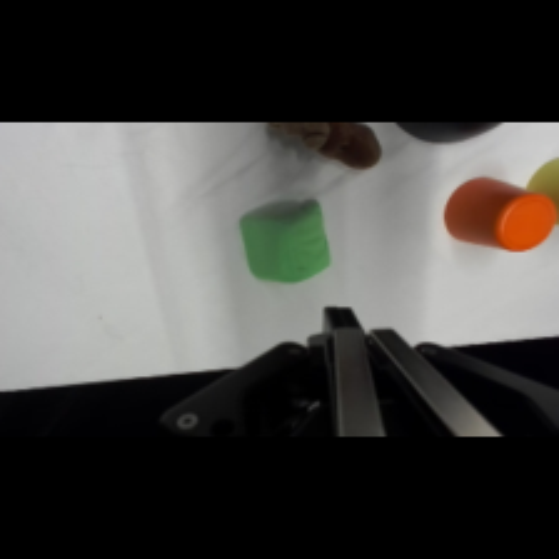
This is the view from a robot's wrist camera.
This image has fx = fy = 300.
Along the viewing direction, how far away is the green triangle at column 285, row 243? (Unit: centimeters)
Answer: 32.1 centimeters
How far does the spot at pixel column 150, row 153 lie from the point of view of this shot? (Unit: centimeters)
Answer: 33.8 centimeters
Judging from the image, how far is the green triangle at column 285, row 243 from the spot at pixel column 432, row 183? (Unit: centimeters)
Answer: 19.3 centimeters
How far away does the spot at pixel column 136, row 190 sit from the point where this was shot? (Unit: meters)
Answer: 0.352 meters
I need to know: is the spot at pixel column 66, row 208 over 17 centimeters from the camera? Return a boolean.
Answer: True
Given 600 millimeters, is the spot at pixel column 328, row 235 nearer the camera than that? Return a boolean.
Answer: True
